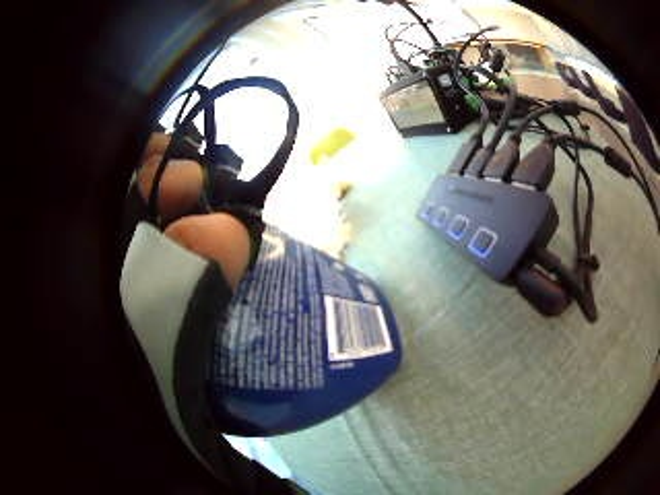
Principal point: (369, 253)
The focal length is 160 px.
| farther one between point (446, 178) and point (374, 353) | Point (446, 178). |
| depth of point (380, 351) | 7 cm. |
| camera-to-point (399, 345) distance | 8 cm. |
